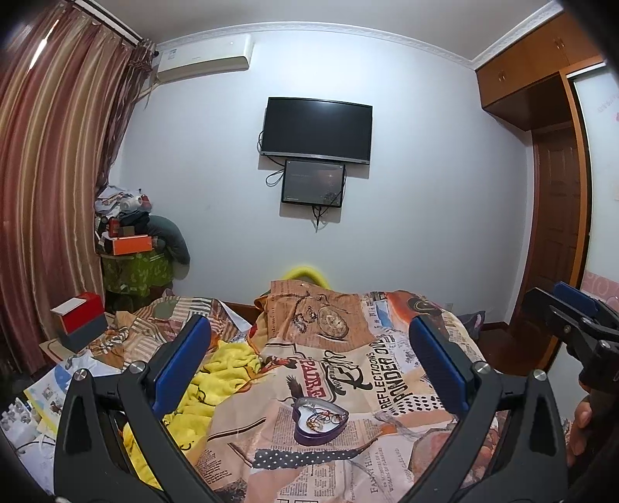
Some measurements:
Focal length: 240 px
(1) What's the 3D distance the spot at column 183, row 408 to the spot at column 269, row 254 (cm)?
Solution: approximately 130.6 cm
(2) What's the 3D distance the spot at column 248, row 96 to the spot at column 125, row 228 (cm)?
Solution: approximately 128.2 cm
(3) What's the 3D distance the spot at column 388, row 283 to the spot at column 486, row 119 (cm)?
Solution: approximately 174.1 cm
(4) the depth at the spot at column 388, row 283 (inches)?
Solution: approximately 67.5 in
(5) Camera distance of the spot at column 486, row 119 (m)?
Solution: approximately 1.446 m
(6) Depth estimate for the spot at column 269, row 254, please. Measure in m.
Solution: approximately 1.680 m
